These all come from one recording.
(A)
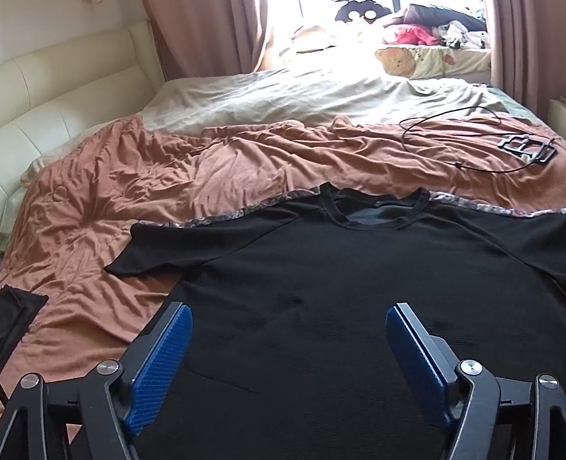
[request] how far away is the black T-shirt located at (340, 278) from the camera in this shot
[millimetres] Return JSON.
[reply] {"result_mm": 374}
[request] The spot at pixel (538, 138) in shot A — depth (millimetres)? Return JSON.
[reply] {"result_mm": 493}
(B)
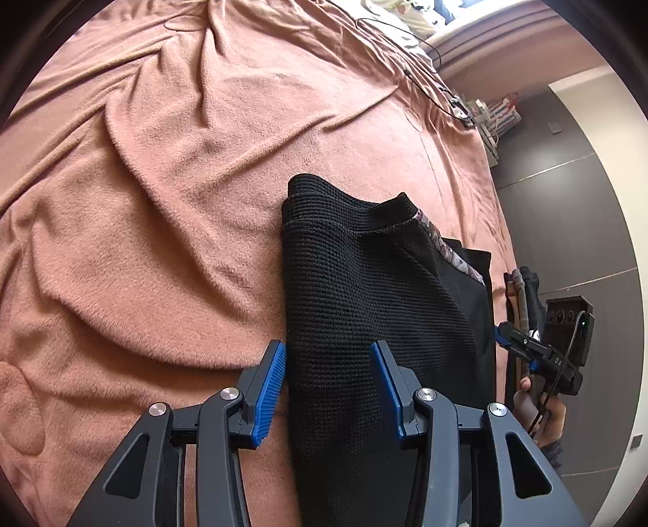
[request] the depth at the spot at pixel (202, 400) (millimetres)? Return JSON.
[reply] {"result_mm": 94}
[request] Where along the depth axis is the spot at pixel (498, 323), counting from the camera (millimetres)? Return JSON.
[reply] {"result_mm": 347}
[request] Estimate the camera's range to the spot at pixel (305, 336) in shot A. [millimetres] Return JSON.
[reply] {"result_mm": 310}
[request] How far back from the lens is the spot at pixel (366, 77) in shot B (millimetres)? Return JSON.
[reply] {"result_mm": 285}
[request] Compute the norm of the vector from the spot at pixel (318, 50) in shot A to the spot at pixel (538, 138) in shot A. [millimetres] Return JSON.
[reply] {"result_mm": 1254}
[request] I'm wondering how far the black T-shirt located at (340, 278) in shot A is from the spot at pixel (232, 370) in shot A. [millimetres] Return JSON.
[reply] {"result_mm": 173}
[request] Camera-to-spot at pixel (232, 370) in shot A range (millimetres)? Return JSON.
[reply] {"result_mm": 288}
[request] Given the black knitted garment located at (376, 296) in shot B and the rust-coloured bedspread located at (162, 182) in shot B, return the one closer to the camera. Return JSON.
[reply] {"result": "rust-coloured bedspread"}
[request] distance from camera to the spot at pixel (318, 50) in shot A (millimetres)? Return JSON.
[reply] {"result_mm": 1419}
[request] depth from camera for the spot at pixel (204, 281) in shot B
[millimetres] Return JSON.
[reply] {"result_mm": 109}
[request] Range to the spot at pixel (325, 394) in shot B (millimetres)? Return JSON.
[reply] {"result_mm": 112}
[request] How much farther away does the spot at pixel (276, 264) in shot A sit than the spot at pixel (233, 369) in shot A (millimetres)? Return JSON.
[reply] {"result_mm": 131}
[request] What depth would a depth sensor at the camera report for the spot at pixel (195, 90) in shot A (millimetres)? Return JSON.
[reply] {"result_mm": 1216}
